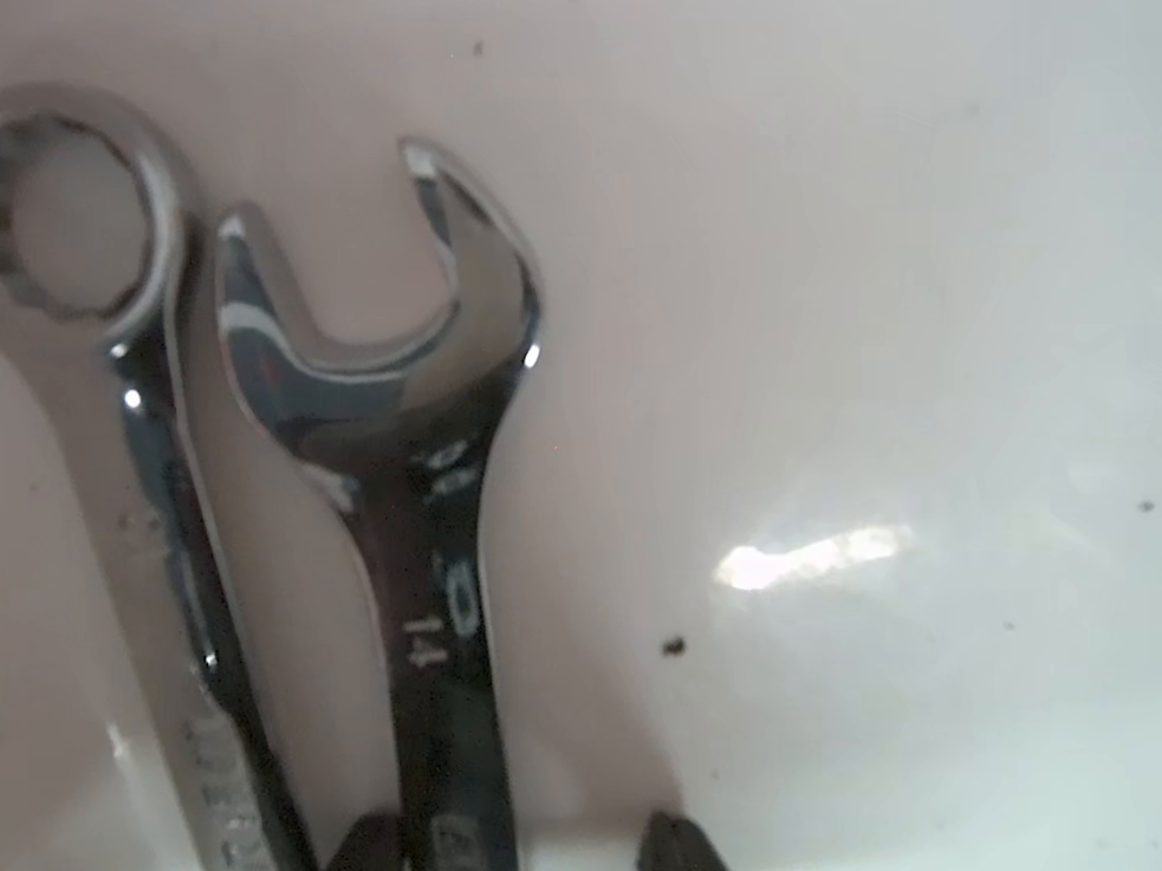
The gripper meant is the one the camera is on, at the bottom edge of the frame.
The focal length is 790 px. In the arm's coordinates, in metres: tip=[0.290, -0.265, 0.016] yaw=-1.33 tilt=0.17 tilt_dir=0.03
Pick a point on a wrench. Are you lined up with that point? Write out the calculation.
Wrench: pixel (382, 415)
Where the gripper would land: (521, 859)
Gap right in the image ≈ -0.014 m
Gap up in the image ≈ 0.054 m
Image right, in the arm's axes = (cos(yaw), sin(yaw)) = (cos(-1.33), sin(-1.33)) = (0.238, -0.971)
Image up, in the arm's axes = (-sin(yaw), cos(yaw)) = (0.971, 0.238)
Move = gap right × image right + gap up × image up = -0.014 × (0.238, -0.971) + 0.054 × (0.971, 0.238) = (0.049, 0.026) m
Target = tip + move = (0.290, -0.265) + (0.049, 0.026) = (0.339, -0.239) m
Distance to move = √(0.049² + 0.026²) = 0.055 m
Lined up (within 0.02 m)? 0.055 ≥ 0.02, so no
